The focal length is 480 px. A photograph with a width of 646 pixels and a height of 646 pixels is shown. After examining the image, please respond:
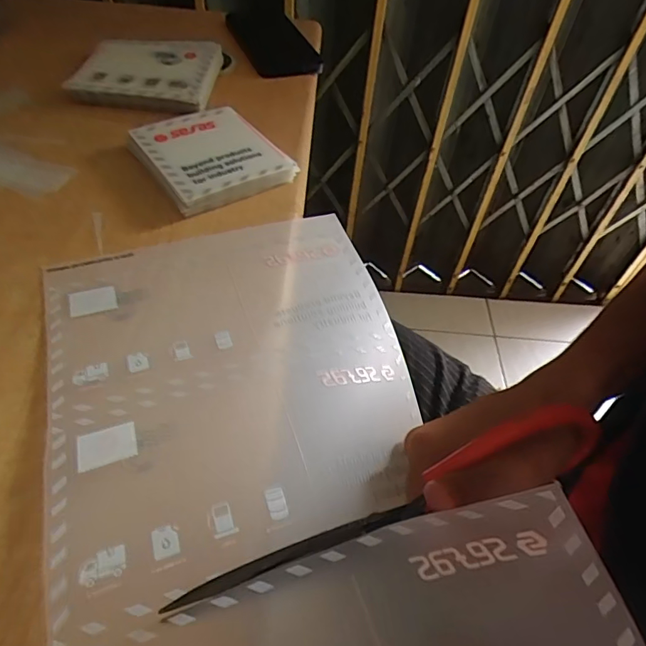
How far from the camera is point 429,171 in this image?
3.603ft

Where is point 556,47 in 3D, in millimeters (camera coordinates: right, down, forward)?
(448, -529, 920)

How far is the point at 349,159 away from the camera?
41.80 inches

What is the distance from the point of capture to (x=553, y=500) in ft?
0.550

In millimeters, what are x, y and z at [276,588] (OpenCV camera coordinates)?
(-19, 110, 200)

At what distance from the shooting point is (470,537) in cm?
18.9

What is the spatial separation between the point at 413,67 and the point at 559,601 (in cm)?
108.2

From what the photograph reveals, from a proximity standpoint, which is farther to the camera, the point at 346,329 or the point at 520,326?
the point at 520,326

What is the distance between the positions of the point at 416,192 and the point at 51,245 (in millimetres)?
940

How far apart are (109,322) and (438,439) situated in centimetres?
21.0

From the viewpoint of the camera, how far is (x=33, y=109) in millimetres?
438

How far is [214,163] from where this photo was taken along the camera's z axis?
38.1 cm

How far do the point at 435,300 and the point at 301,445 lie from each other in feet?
3.858

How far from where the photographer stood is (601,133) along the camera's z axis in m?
1.020

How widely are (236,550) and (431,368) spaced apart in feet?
1.123

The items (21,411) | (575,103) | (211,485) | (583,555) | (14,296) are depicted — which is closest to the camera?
(583,555)

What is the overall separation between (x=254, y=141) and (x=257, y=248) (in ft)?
0.362

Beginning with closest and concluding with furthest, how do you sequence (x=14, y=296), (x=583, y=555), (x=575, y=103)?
(x=583, y=555)
(x=14, y=296)
(x=575, y=103)

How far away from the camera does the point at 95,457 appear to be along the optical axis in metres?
0.240

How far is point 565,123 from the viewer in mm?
1004

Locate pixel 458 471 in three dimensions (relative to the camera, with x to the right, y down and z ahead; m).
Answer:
(0.060, 0.066, 0.213)

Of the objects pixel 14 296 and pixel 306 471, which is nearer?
pixel 306 471

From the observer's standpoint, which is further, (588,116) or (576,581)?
(588,116)
